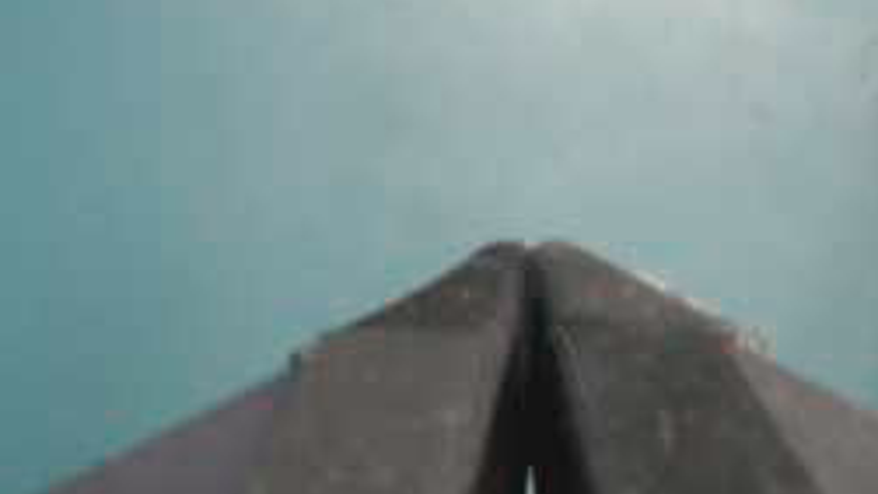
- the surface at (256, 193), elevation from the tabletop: 0.0 centimeters.
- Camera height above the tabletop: 19.8 centimeters.
